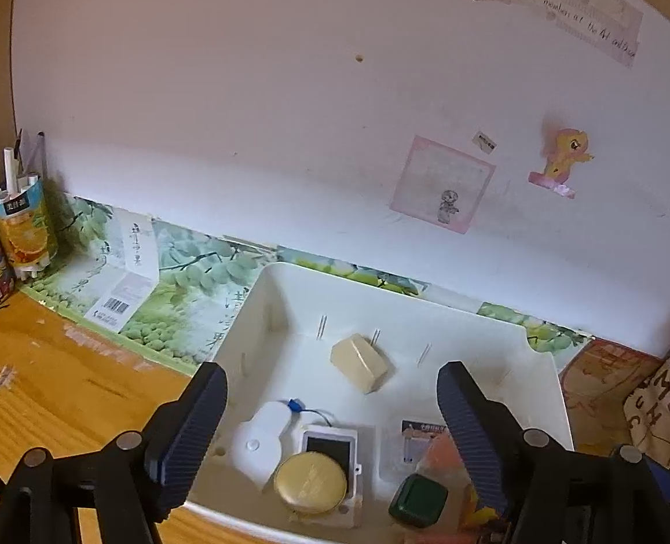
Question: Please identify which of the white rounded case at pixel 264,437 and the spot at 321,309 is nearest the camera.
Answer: The white rounded case at pixel 264,437.

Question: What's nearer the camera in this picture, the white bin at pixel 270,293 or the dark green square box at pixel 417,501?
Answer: The dark green square box.

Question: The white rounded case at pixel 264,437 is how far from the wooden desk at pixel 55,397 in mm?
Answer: About 226 mm.

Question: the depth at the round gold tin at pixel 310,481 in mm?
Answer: About 235 mm.

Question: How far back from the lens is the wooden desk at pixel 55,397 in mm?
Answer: About 265 mm.

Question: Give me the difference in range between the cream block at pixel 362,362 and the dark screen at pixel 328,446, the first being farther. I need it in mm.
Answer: About 63 mm.

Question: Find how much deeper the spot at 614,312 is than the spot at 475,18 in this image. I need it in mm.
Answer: About 114 mm.

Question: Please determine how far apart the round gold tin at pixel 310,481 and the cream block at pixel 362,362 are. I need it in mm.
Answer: About 134 mm.

